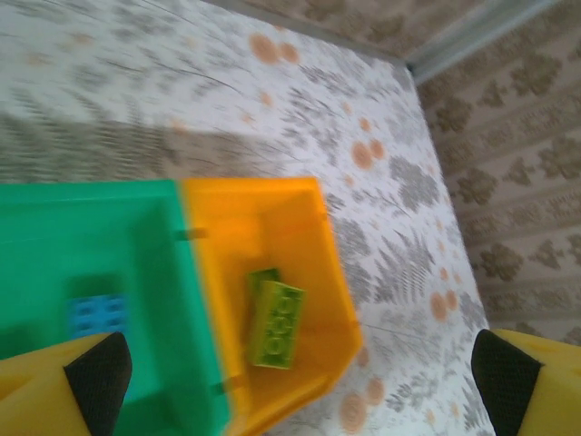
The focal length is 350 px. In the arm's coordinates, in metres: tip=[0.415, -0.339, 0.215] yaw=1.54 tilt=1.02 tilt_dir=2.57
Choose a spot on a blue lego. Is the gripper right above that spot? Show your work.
Blue lego: pixel (95, 313)
Spot straight below the gripper: (114, 354)
Offset right in the picture: about -0.020 m
Offset up in the picture: about 0.023 m
Picture right, in the arm's axes = (cos(yaw), sin(yaw)) = (cos(1.54), sin(1.54)) = (0.031, 1.000)
Picture up, in the arm's axes = (-sin(yaw), cos(yaw)) = (-1.000, 0.031)
Move = offset right * picture right + offset up * picture up = -0.020 * (0.031, 1.000) + 0.023 * (-1.000, 0.031) = (-0.024, -0.019) m
Target = tip + move = (0.415, -0.339) + (-0.024, -0.019) = (0.391, -0.358) m
Length of the move = sqrt((-0.024)^2 + (-0.019)^2) = 0.031 m
Lined up (within 0.02 m)? 0.031 >= 0.02, so no
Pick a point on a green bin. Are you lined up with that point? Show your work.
Green bin: pixel (91, 245)
Spot straight below the gripper: (114, 354)
Offset right in the picture: about -0.027 m
Offset up in the picture: about 0.069 m
Picture right, in the arm's axes = (cos(yaw), sin(yaw)) = (cos(1.54), sin(1.54)) = (0.031, 1.000)
Picture up, in the arm's axes = (-sin(yaw), cos(yaw)) = (-1.000, 0.031)
Move = offset right * picture right + offset up * picture up = -0.027 * (0.031, 1.000) + 0.069 * (-1.000, 0.031) = (-0.070, -0.025) m
Target = tip + move = (0.415, -0.339) + (-0.070, -0.025) = (0.345, -0.364) m
Length of the move = sqrt((-0.070)^2 + (-0.025)^2) = 0.074 m
Lined up (within 0.02 m)? 0.074 >= 0.02, so no
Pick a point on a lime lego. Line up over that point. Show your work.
Lime lego: pixel (277, 322)
Spot straight below the gripper: (114, 354)
Offset right in the picture: about 0.109 m
Offset up in the picture: about 0.022 m
Picture right, in the arm's axes = (cos(yaw), sin(yaw)) = (cos(1.54), sin(1.54)) = (0.031, 1.000)
Picture up, in the arm's axes = (-sin(yaw), cos(yaw)) = (-1.000, 0.031)
Move = offset right * picture right + offset up * picture up = 0.109 * (0.031, 1.000) + 0.022 * (-1.000, 0.031) = (-0.019, 0.110) m
Target = tip + move = (0.415, -0.339) + (-0.019, 0.110) = (0.396, -0.229) m
Length of the move = sqrt((-0.019)^2 + 0.110^2) = 0.112 m
Lined up before the move (within 0.02 m)? 0.112 >= 0.02, so no
